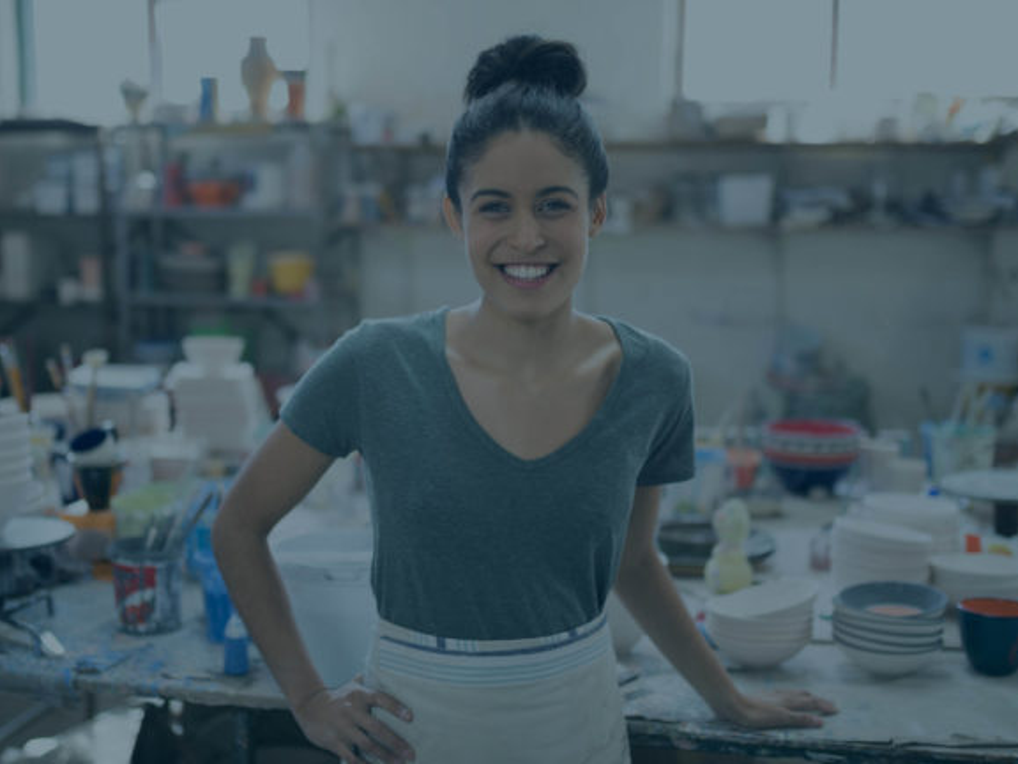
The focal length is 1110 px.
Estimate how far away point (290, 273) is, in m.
5.609
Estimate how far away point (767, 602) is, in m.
1.863
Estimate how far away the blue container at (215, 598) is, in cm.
192.5
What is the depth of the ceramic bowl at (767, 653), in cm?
180.9
